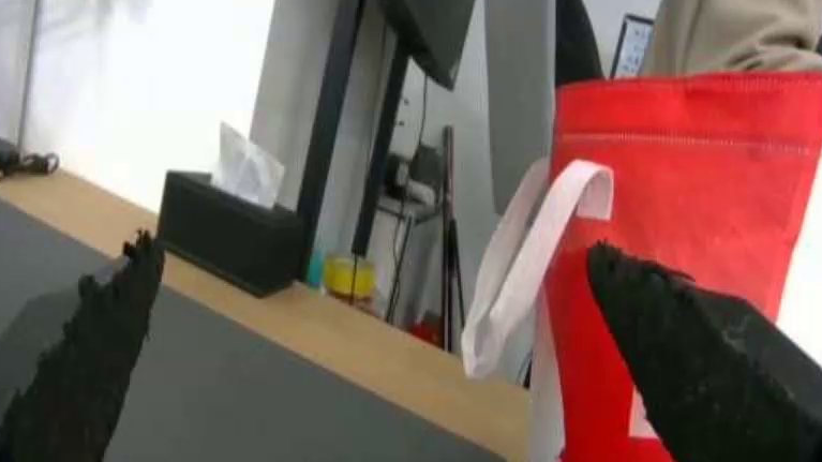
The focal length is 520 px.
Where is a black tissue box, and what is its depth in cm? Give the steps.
Pixel: (234, 238)
Opposite edges: (162, 204), (298, 264)
Span in the image = sqrt((298 - 162)^2 + (264 - 204)^2) = 149 px
Physical span: about 23.4 cm
Depth = focal length * physical span / span in the image = 520 * 23.4 / 149 = 81.7 cm
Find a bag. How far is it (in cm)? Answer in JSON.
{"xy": [712, 177], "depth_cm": 23.8}
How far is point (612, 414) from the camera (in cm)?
28.2
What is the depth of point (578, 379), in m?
0.305
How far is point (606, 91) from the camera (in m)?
0.283
